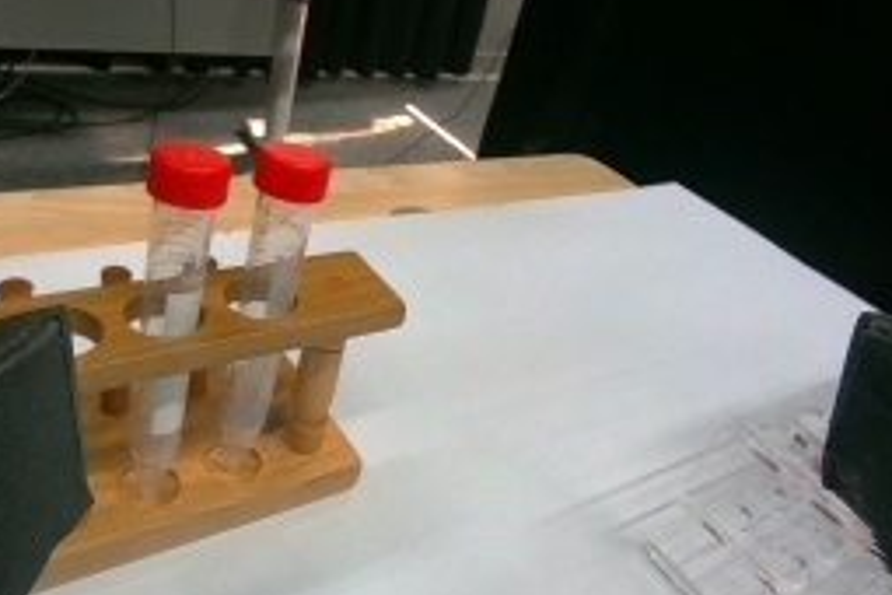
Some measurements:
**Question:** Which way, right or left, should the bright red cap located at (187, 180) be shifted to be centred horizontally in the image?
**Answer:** right

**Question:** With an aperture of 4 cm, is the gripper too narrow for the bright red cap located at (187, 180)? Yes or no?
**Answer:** No.

